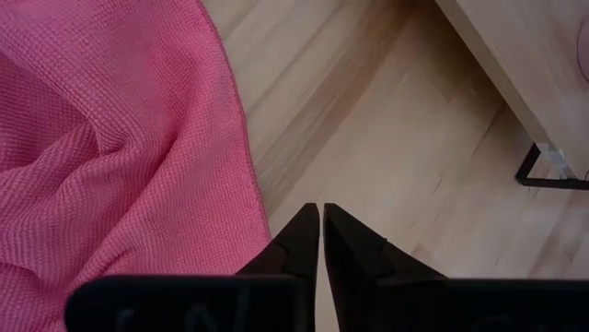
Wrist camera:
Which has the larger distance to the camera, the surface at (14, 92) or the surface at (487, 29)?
The surface at (487, 29) is the more distant one.
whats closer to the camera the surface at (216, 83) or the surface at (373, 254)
The surface at (373, 254), it seems.
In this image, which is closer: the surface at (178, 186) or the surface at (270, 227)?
The surface at (178, 186) is closer.
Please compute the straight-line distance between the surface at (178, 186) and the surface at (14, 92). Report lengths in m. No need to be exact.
The distance is about 0.08 m.
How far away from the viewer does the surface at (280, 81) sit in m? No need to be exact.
Close to 0.19 m.
